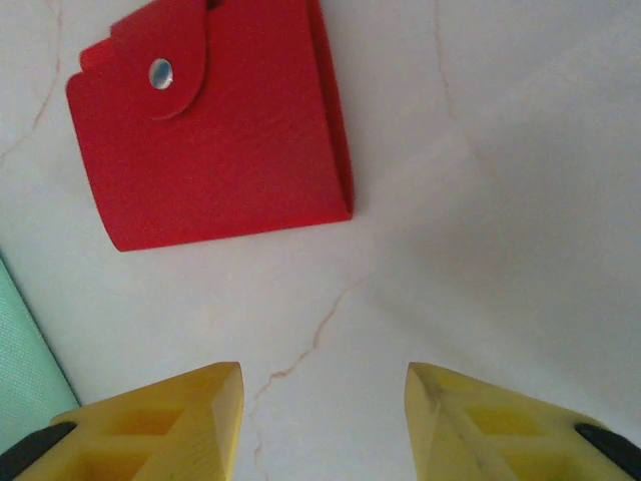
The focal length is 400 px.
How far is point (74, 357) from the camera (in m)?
0.214
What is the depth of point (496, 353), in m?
0.118
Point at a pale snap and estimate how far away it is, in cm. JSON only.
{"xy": [160, 72], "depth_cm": 13.3}
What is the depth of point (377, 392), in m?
0.138
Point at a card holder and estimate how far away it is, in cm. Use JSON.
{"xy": [215, 130], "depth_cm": 13.0}
